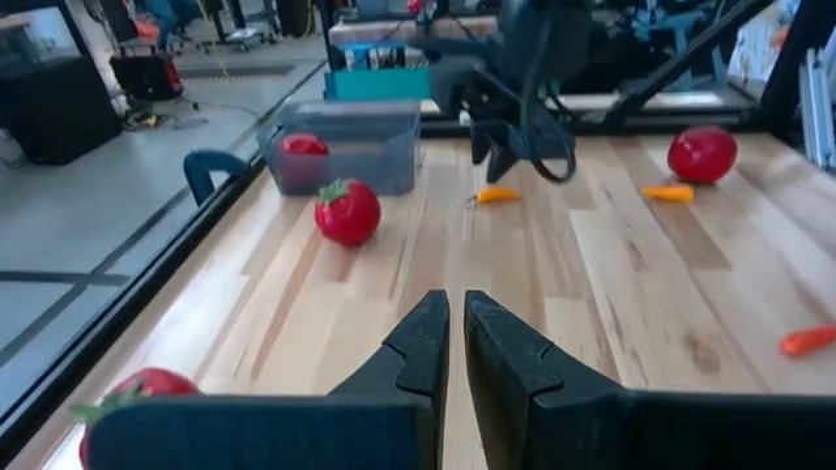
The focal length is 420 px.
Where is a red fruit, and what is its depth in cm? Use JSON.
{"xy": [346, 210], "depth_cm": 41.4}
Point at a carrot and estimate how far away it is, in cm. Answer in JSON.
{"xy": [802, 341], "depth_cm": 30.5}
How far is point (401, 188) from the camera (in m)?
0.53
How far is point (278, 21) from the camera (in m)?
5.51
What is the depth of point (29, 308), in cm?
174.0
